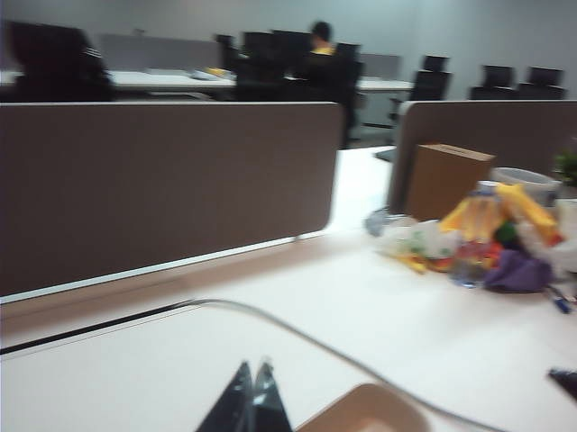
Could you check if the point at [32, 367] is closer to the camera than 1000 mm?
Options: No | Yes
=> Yes
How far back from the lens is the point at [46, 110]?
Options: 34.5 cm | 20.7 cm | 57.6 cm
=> 57.6 cm
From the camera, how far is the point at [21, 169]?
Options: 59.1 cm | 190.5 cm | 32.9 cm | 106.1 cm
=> 59.1 cm
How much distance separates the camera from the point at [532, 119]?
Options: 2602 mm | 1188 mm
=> 1188 mm
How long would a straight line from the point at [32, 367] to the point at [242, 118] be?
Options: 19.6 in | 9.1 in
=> 19.6 in
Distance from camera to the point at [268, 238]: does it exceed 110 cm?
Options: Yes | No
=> No
